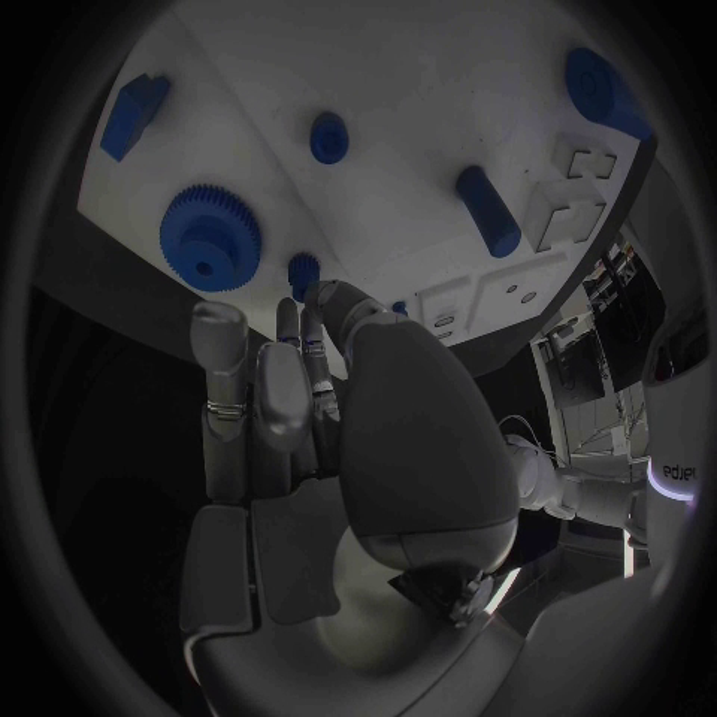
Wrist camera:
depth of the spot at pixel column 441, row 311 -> 7.9 inches, roughly.
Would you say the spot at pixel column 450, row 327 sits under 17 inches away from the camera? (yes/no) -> yes
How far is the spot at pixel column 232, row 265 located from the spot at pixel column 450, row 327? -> Around 9.4 inches, point to point.
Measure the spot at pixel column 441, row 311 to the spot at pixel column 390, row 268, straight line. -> My estimate is 3.3 inches.
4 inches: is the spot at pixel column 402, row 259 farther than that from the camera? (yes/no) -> yes
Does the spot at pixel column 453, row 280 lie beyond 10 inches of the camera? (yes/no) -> no
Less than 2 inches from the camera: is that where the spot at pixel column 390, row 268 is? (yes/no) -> no
